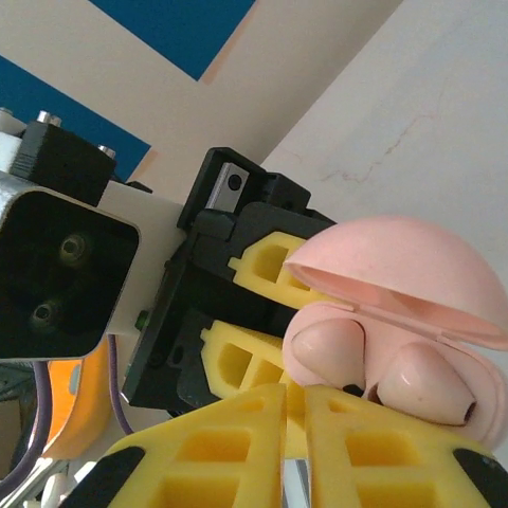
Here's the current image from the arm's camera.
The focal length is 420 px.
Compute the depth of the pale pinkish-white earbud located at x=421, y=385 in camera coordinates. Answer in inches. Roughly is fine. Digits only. 3
